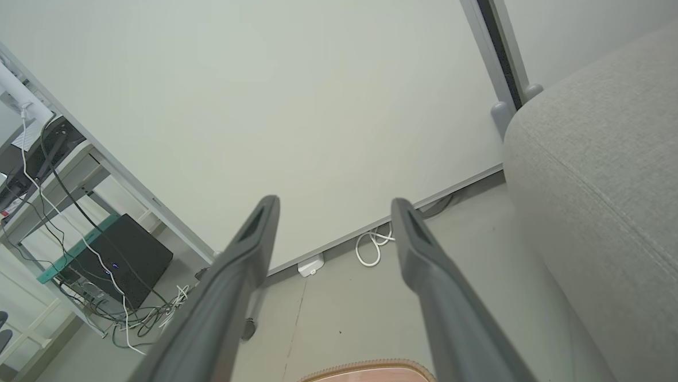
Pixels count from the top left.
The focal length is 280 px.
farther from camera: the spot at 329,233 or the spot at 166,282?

the spot at 166,282

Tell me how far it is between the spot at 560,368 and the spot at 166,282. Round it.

2.08 meters

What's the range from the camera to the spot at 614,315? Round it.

0.23 meters

